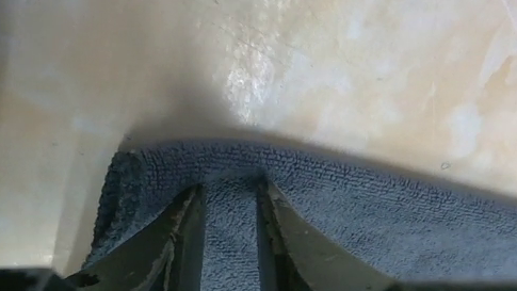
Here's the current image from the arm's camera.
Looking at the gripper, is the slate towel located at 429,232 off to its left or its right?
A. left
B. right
B

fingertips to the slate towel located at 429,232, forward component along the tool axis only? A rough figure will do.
1 cm

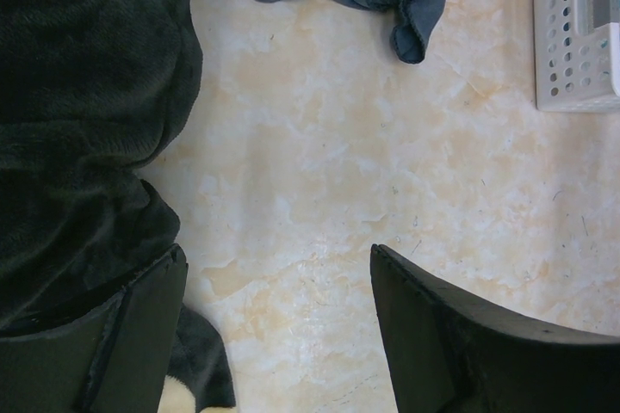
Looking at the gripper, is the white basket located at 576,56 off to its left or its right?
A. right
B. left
A

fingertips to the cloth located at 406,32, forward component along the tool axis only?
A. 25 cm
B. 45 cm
A

